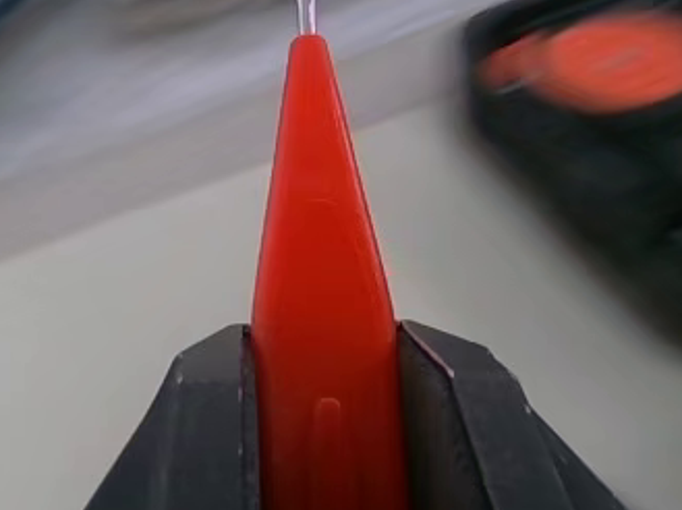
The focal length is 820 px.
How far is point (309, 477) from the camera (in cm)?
8.0
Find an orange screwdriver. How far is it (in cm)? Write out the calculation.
Pixel: (318, 330)
Edges: (256, 374), (397, 371)
Size in pixels = sqrt((397 - 256)**2 + (374 - 371)**2) = 141 px
Physical size ~ 1.5 cm
Distance from the camera = focal length * physical size / size in pixels = 820 * 1.5 / 141 = 8.7 cm
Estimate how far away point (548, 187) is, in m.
0.203
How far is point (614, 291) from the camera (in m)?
0.197
